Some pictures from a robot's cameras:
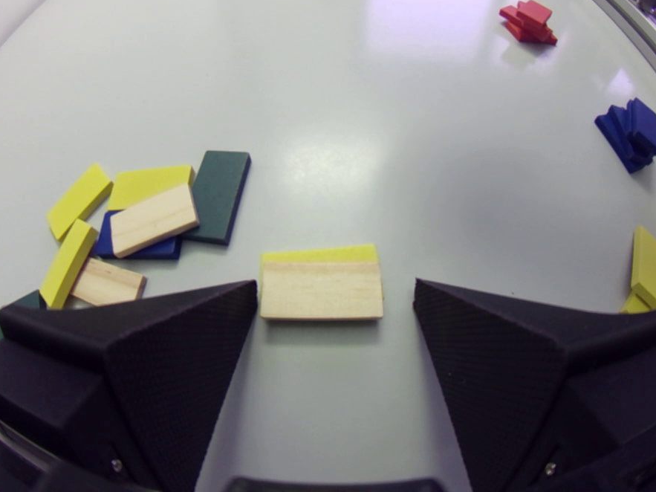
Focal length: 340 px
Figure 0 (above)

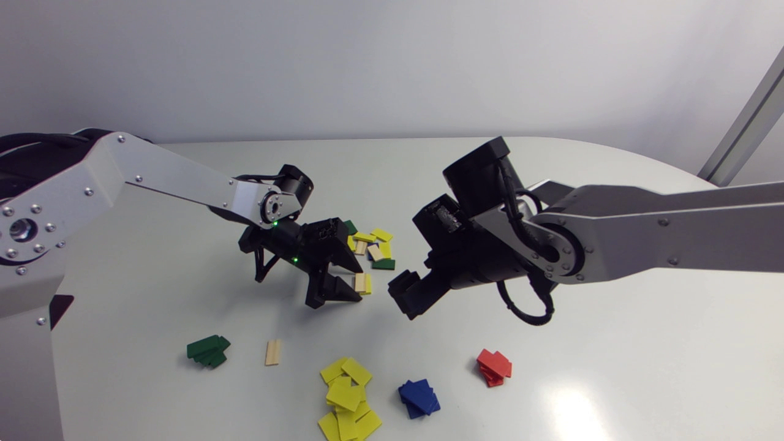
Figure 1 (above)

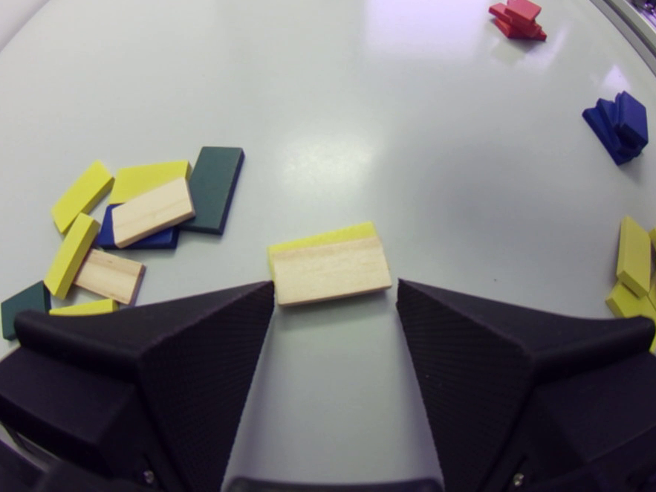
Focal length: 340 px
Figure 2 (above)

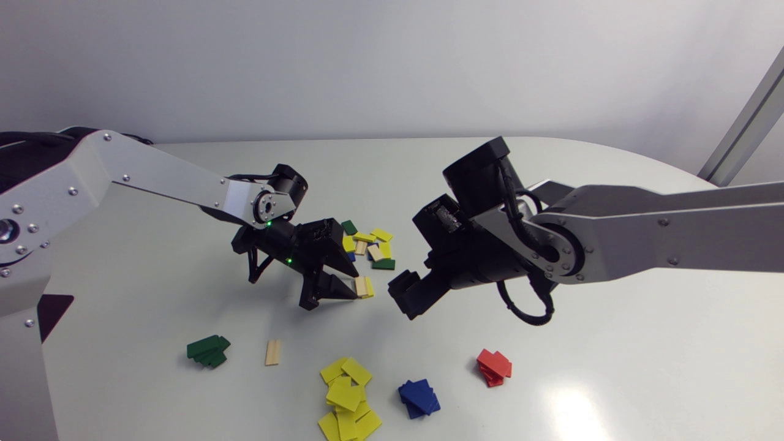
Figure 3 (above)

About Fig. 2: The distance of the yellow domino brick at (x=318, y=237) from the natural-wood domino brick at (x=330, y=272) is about 1.4 cm.
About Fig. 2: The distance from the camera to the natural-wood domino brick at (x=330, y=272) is 11.9 cm.
